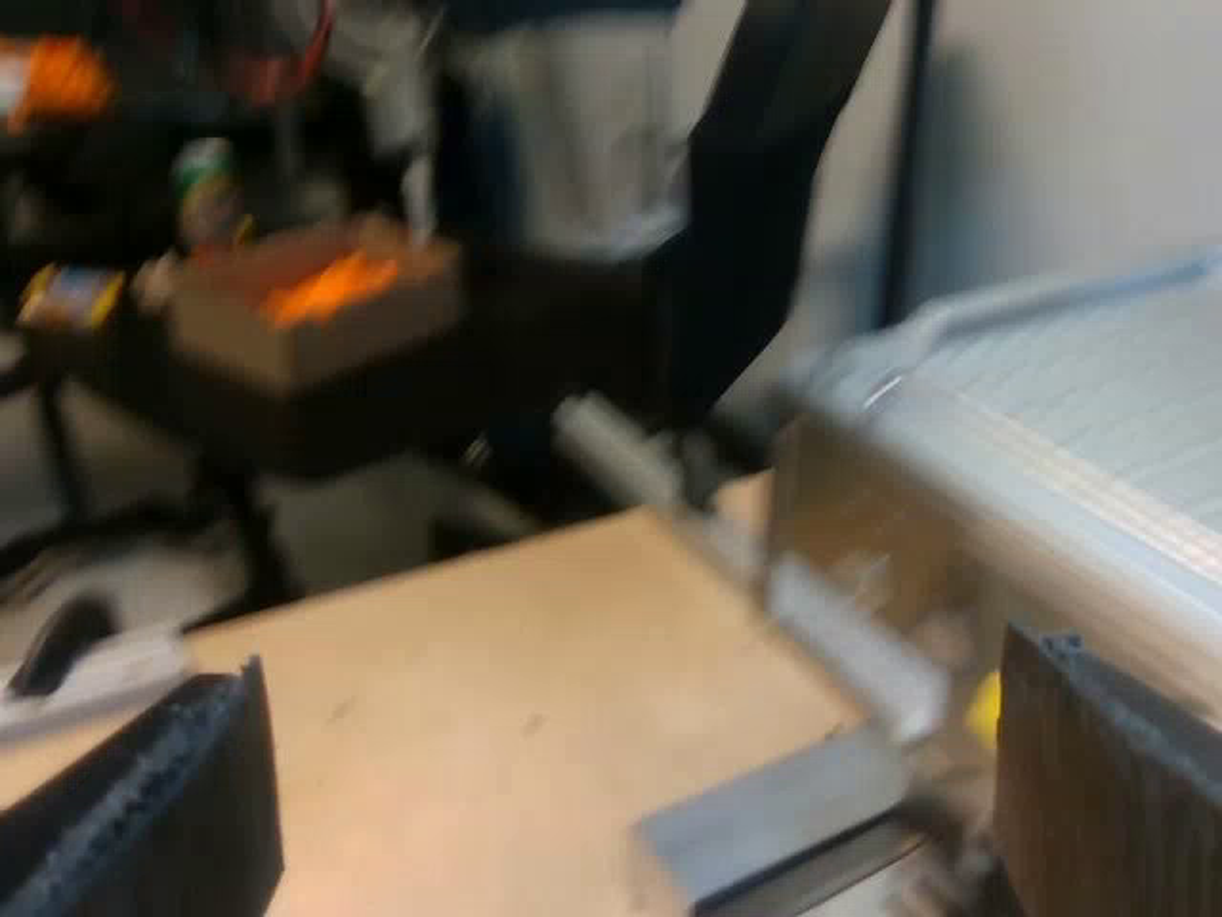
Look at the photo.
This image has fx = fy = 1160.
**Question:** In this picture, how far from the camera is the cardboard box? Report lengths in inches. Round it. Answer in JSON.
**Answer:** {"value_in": 47}

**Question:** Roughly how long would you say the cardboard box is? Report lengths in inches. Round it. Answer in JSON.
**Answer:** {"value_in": 13}

